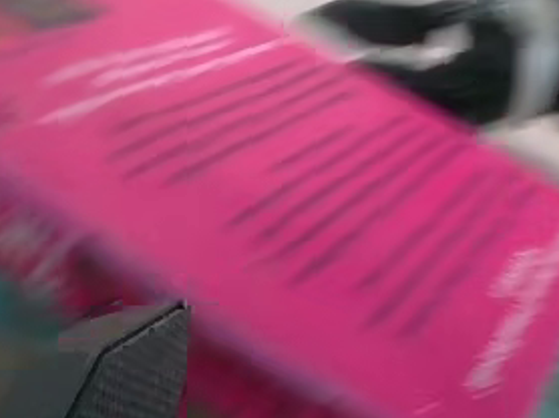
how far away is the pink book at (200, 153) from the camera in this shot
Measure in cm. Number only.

20.8

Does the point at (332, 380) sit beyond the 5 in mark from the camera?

Yes.

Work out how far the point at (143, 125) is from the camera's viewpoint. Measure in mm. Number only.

210

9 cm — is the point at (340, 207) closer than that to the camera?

No.

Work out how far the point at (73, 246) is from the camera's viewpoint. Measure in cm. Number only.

16.8

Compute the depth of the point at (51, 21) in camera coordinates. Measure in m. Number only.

0.241

